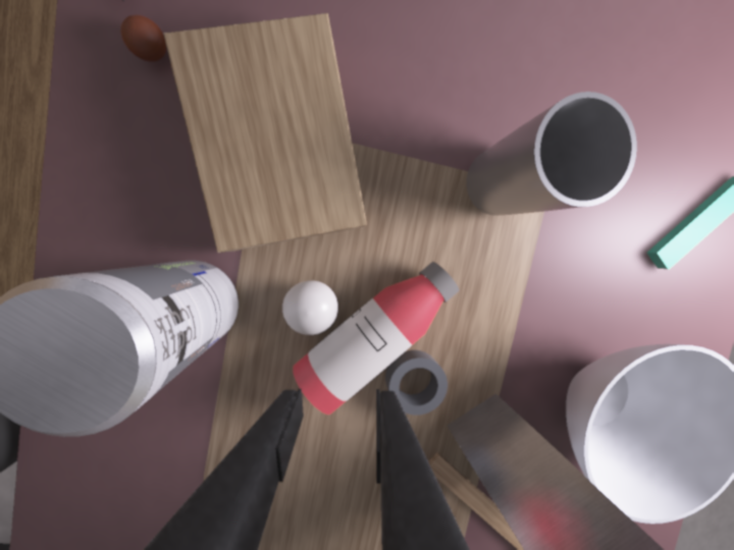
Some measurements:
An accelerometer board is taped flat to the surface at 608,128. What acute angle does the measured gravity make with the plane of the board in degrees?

0°

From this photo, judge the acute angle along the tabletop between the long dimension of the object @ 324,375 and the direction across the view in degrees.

40°

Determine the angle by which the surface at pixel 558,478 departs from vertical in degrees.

0°

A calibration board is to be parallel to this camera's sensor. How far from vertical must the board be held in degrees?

81°

